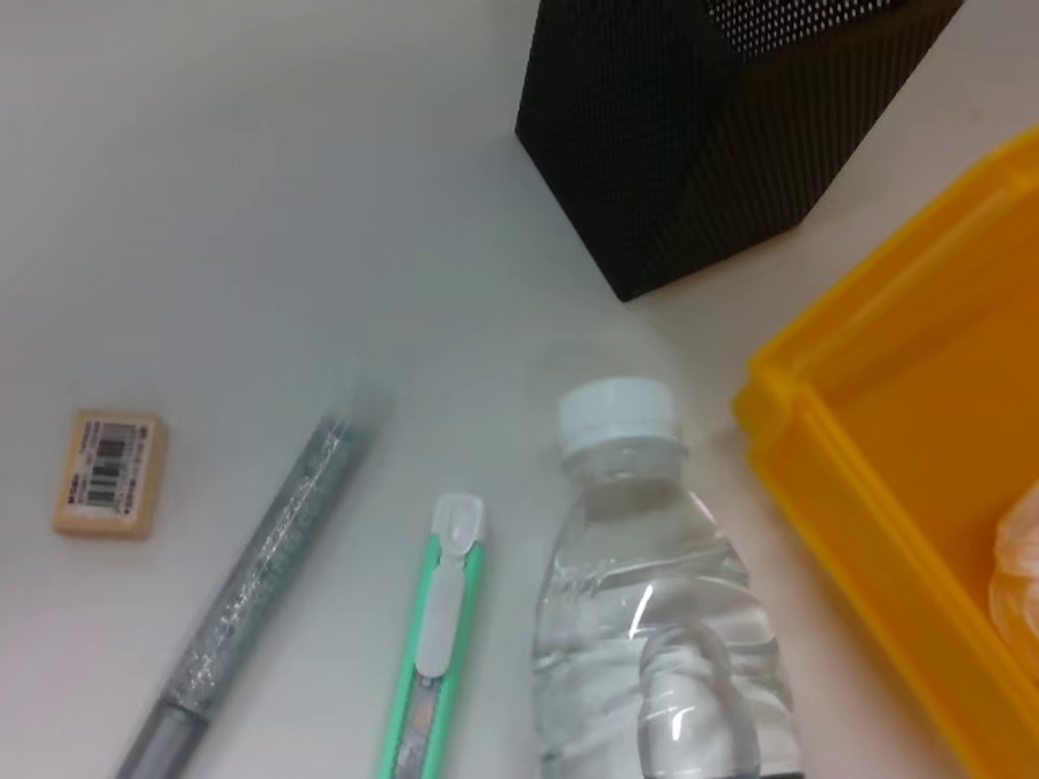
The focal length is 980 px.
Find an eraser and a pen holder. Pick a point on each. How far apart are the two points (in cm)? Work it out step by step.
Eraser: at (117, 450), depth ≈ 25.7 cm
Pen holder: at (687, 129), depth ≈ 23.5 cm
Difference across the image ≈ 16.4 cm
Depth difference = 25.7 − 23.5 = 2.2 cm
Straight-line distance = √(difference across the image² + depth difference²) = √(16.4² + 2.2²) = 16.5 cm
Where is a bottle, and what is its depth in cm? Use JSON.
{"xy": [661, 674], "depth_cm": 21.2}
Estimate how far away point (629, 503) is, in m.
0.246
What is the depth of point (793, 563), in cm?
28.2
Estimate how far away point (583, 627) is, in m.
0.228
